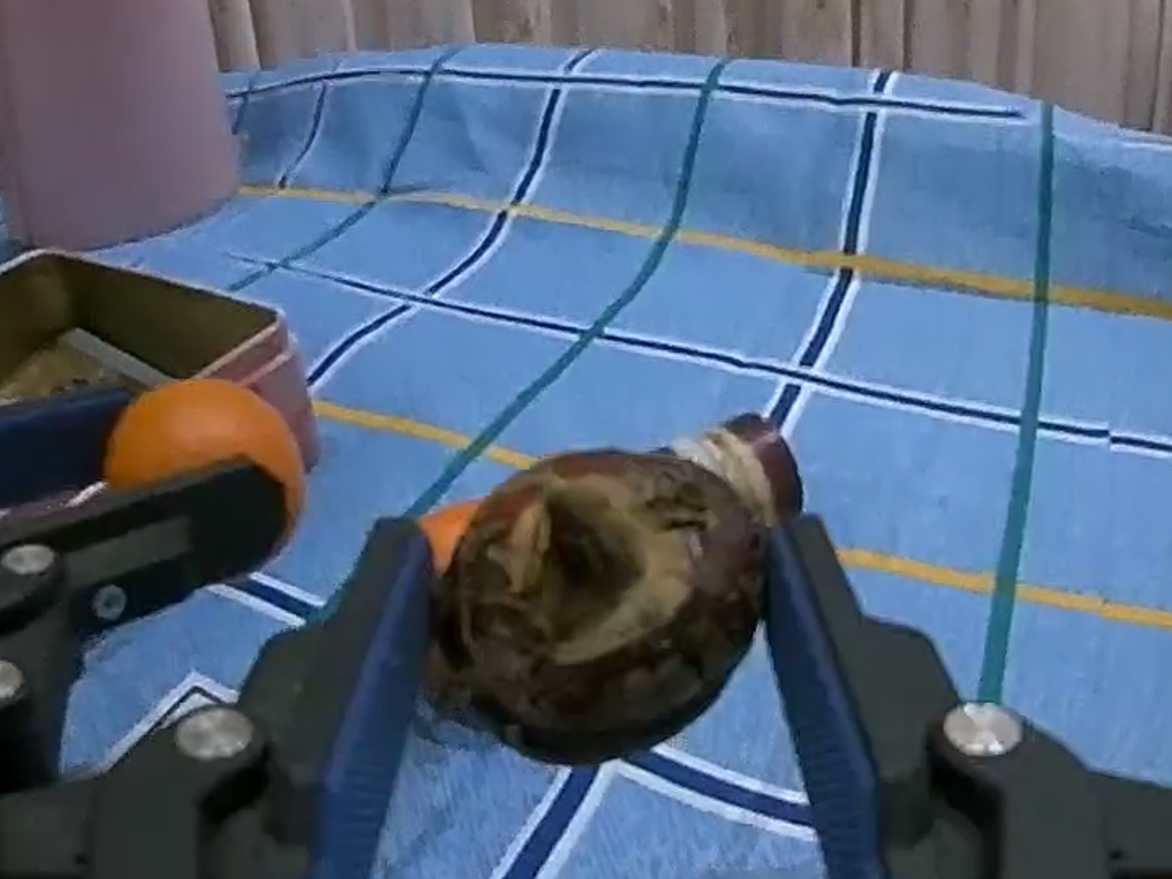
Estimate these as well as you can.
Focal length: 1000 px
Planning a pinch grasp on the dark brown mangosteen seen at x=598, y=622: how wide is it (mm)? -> Roughly 36 millimetres.
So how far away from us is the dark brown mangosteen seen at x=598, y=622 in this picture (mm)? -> Roughly 104 millimetres.
